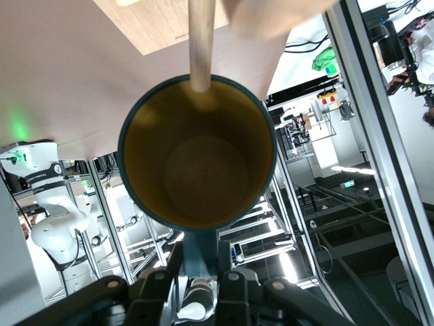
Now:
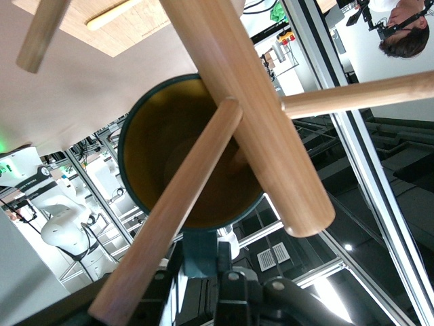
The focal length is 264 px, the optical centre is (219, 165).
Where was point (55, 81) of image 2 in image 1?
[81, 66]
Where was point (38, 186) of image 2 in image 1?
[46, 181]
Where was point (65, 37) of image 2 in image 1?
[94, 10]
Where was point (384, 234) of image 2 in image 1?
[423, 315]
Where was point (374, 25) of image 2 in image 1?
[421, 91]
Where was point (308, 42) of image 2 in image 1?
[348, 55]
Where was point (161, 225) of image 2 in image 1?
moved
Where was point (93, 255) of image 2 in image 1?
[77, 269]
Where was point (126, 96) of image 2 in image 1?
hidden
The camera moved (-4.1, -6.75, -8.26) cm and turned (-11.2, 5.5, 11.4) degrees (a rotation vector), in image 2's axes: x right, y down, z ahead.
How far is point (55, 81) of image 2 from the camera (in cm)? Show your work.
Match in image 1: (81, 66)
Lens distortion: small
Without the rotation = (81, 66) rotated by (11.2, -5.5, -11.4) degrees = (6, 31)
Disparity in y = 31 - 81 = -50 px
Pixels from centre = 31 - 165 = -134 px
Depth = (focal length × move down - pixels from centre × move ahead) / disparity = (264 × (-6.75) - (-134) × (-8.26)) / (-50) = (-1782 - 1106.84) / (-50) = -2888.84 / (-50) = 57.8 cm
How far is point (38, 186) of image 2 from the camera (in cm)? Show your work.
Match in image 1: (46, 181)
Lens distortion: small
Without the rotation = (46, 181) rotated by (11.2, -5.5, -11.4) degrees = (10, 168)
Disparity in x = 10 - 38 = -28 px
Pixels from centre = 10 - 219 = -209 px
Depth = (focal length × move right - pixels from centre × move ahead) / disparity = (264 × (-4.1) - (-209) × (-8.26)) / (-28) = (-1082.4 - 1726.34) / (-28) = -2808.74 / (-28) = 100.3 cm
